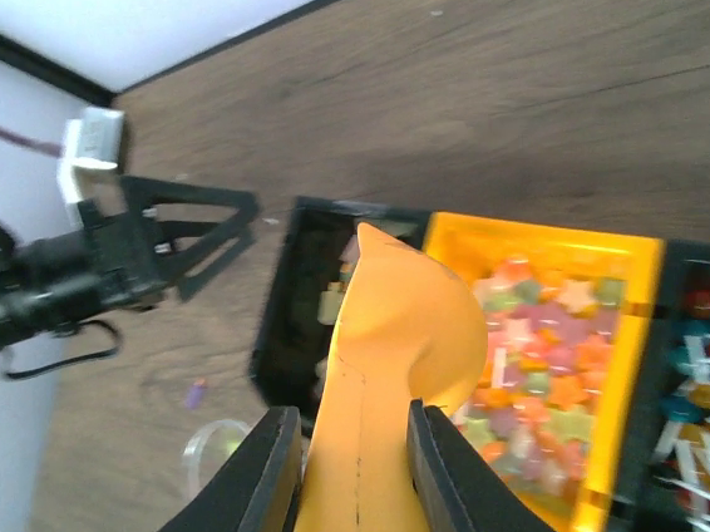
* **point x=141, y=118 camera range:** 704 mm
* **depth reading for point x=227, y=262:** 384 mm
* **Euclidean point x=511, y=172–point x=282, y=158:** 244 mm
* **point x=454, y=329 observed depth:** 143 mm
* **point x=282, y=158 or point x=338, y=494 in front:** Point x=338, y=494
